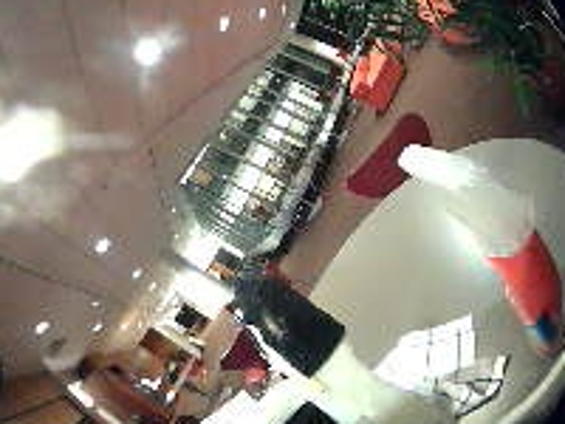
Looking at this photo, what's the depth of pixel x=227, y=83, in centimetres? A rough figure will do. The depth is 406 centimetres.
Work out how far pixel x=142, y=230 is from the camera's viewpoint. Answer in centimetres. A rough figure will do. 354 centimetres.
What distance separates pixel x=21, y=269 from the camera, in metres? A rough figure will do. I'd estimate 1.20 metres.
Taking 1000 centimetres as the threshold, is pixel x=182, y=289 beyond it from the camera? Nope
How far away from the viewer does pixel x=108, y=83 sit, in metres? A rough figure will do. Its depth is about 1.56 metres.
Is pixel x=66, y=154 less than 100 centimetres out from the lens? Nope
